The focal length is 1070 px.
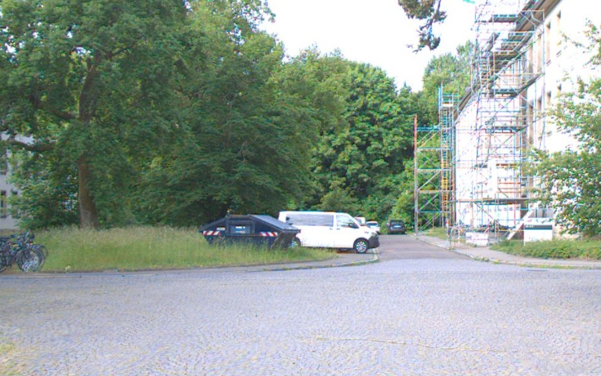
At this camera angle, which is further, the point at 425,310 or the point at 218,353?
the point at 425,310

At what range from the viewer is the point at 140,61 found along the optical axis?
178ft

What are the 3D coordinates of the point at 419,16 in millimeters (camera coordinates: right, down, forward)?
(1949, -2670, 17416)

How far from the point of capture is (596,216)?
136 ft

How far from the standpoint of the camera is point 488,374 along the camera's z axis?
10443 mm

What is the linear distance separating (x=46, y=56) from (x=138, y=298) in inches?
1308

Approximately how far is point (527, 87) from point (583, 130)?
1962 cm

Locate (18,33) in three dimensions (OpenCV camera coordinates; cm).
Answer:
(-1389, -728, 5457)

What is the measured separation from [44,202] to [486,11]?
1097 inches

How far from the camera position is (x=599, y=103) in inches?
1824

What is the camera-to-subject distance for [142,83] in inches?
2337

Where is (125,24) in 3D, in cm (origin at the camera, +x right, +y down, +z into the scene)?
(-848, -758, 5327)

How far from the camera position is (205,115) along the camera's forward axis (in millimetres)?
68621

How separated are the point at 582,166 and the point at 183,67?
24620mm

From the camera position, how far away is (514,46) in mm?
66466

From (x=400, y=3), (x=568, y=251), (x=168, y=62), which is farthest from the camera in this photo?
(x=168, y=62)

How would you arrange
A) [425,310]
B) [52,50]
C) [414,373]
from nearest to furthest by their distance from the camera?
[414,373]
[425,310]
[52,50]

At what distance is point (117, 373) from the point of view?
1123 centimetres

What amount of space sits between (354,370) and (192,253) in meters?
27.0

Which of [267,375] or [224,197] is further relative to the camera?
[224,197]

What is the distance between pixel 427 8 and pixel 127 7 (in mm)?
39692

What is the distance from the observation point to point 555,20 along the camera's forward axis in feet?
172
